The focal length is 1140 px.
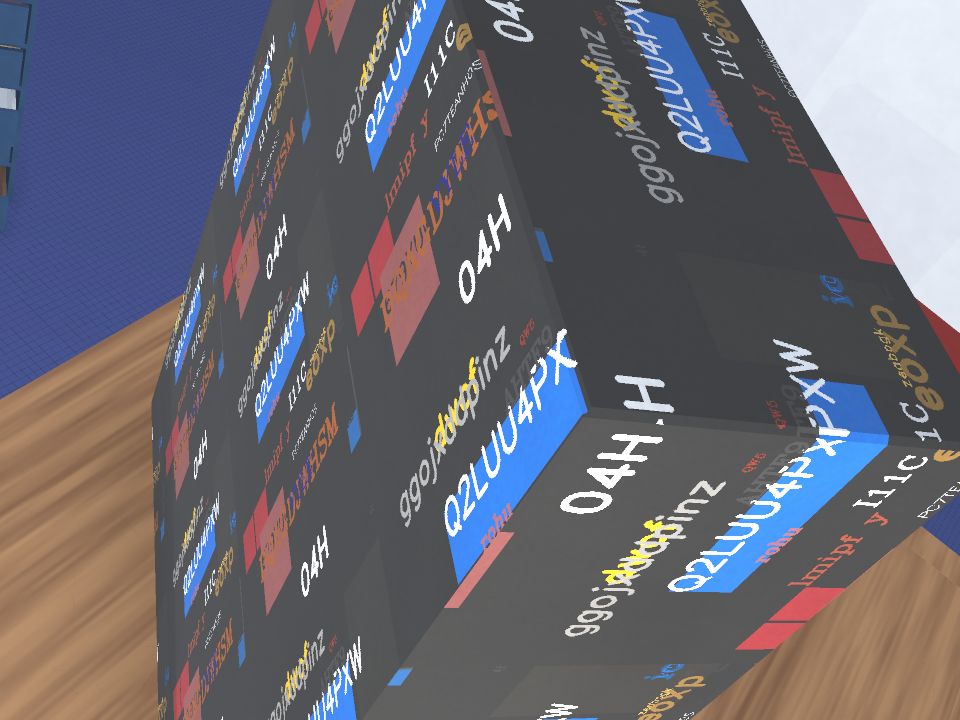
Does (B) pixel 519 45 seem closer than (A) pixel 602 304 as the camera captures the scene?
No

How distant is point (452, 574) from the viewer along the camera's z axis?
13.9cm

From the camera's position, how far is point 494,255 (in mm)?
137

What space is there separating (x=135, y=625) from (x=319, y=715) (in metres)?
0.155

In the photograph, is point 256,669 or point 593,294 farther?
point 256,669

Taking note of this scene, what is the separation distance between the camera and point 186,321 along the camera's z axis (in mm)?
323

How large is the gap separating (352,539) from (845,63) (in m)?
2.830

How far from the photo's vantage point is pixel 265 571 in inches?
8.59

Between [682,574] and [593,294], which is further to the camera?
[682,574]

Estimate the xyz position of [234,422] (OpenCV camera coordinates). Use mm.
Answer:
(-55, 14, 255)

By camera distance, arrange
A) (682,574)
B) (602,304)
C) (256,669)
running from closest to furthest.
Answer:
(602,304) < (682,574) < (256,669)

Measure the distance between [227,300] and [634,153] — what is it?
15.0 centimetres

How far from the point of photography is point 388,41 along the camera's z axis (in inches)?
7.17

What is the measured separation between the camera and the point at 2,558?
31.4cm

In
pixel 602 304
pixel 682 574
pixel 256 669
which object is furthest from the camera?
pixel 256 669

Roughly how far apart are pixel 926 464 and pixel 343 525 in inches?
3.43

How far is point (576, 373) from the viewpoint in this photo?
0.117 metres

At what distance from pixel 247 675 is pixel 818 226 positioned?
0.139 metres

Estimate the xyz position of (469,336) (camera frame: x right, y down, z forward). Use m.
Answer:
(-0.001, -0.003, 0.141)

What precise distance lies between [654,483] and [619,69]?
0.216ft

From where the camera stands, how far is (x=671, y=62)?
6.70 inches

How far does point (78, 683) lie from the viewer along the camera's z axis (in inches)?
11.82

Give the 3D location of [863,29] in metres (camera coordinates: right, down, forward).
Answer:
(0.907, -0.782, 2.691)
